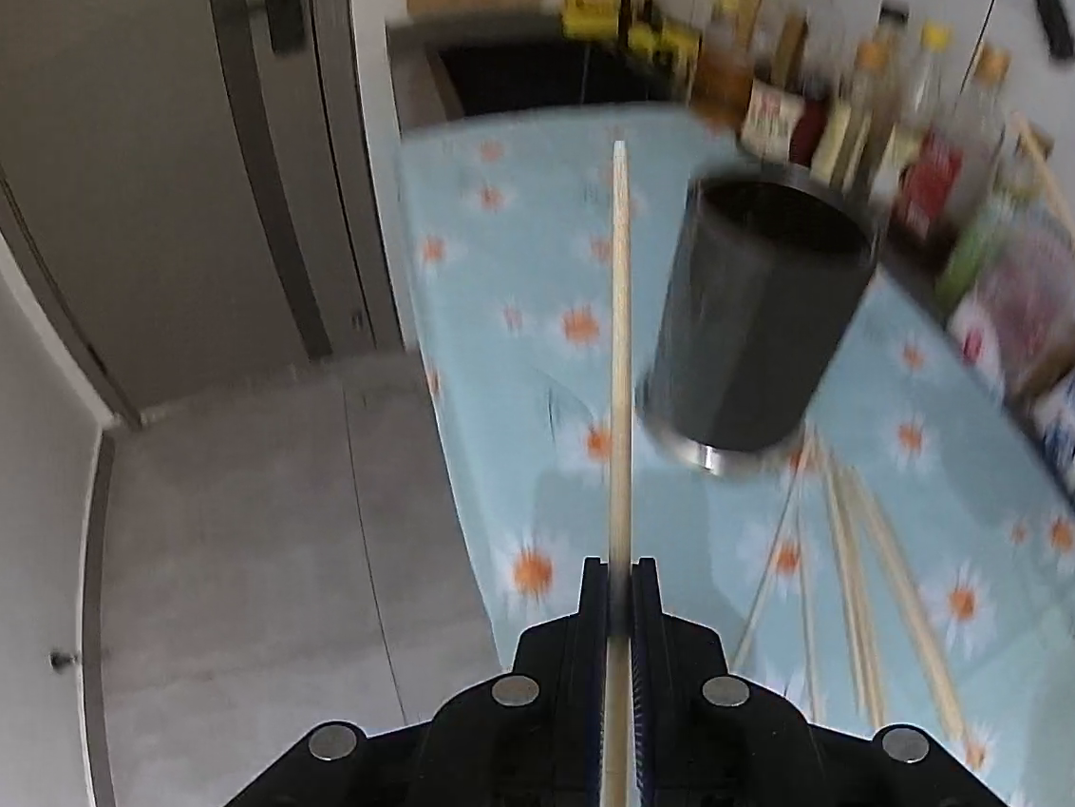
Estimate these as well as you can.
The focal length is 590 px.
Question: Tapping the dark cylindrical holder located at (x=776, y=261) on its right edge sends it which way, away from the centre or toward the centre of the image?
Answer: toward the centre

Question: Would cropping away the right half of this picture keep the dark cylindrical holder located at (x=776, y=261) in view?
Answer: no

